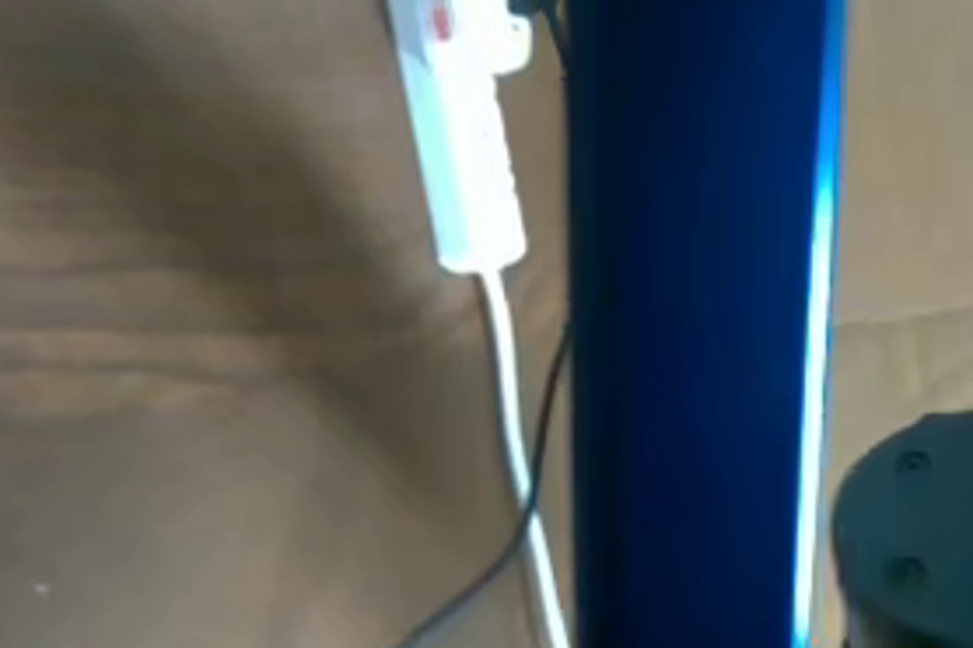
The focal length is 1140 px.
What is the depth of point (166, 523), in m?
0.42
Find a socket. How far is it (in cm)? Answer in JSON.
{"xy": [442, 75], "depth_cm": 60.3}
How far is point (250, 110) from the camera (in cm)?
49.8
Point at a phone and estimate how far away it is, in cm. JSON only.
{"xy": [712, 267], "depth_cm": 5.3}
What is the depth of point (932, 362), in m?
0.98
